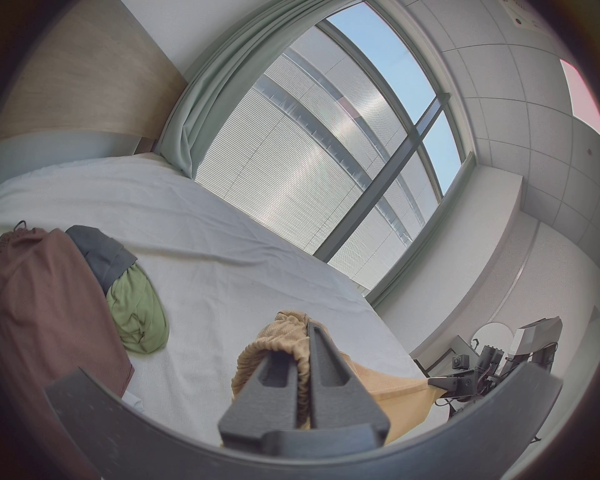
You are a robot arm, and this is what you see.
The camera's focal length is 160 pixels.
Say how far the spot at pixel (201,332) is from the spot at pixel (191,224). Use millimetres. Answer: I'd say 395 millimetres.
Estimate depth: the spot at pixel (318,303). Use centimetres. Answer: It's about 68.5 centimetres away.
